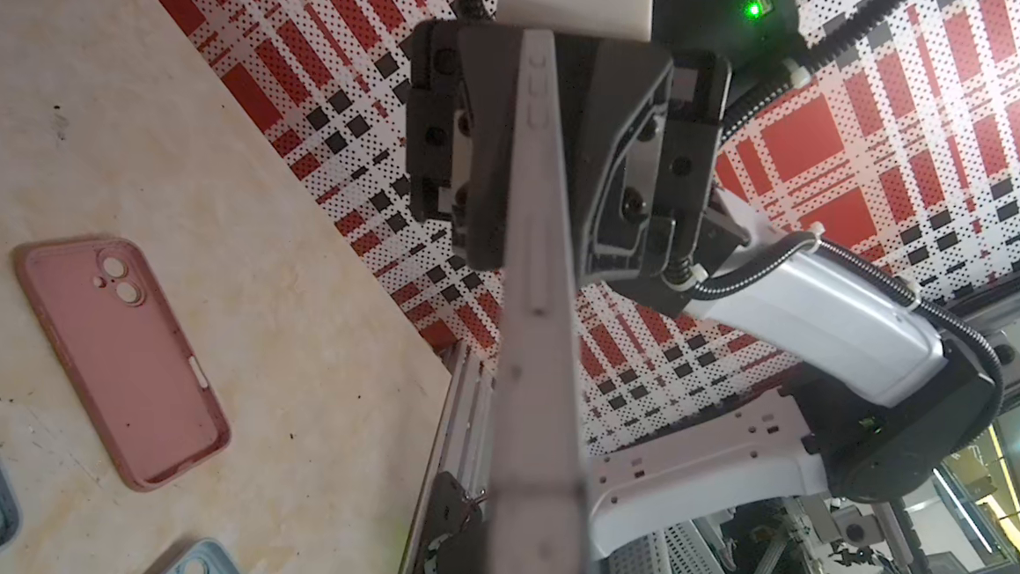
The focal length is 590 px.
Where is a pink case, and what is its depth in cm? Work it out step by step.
Pixel: (132, 367)
Opposite edges: (68, 242), (186, 470)
Size in pixels = sqrt((186 - 68)**2 + (470 - 242)**2) = 257 px
Physical size ~ 15.1 cm
Depth = focal length * physical size / size in pixels = 590 * 15.1 / 257 = 34.7 cm
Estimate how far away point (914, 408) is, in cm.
38.7
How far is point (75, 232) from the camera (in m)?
0.380
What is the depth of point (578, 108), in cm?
14.2
